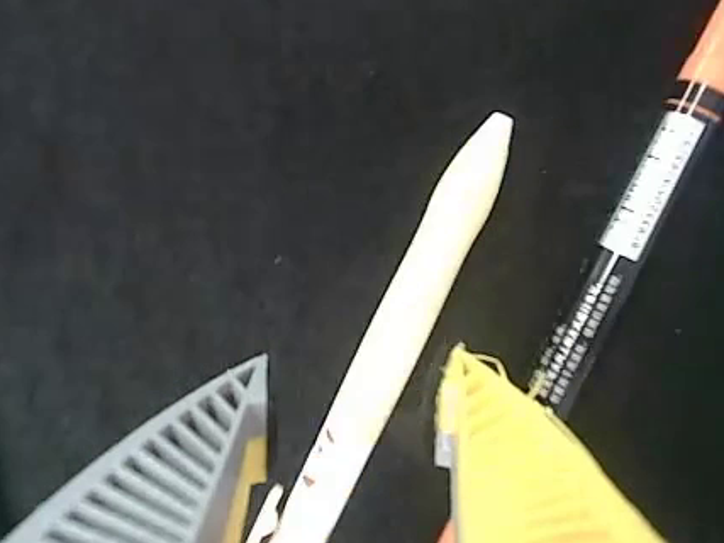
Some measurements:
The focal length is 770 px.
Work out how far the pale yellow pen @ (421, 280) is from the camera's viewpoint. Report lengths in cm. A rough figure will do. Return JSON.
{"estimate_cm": 15}

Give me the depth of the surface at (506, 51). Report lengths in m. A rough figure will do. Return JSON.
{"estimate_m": 0.14}

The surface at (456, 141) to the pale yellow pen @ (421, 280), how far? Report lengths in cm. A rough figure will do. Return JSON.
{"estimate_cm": 3}

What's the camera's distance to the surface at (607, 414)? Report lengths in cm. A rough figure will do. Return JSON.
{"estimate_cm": 16}

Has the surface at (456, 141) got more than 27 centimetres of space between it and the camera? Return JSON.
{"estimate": false}

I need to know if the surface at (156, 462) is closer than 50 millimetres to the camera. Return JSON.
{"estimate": false}

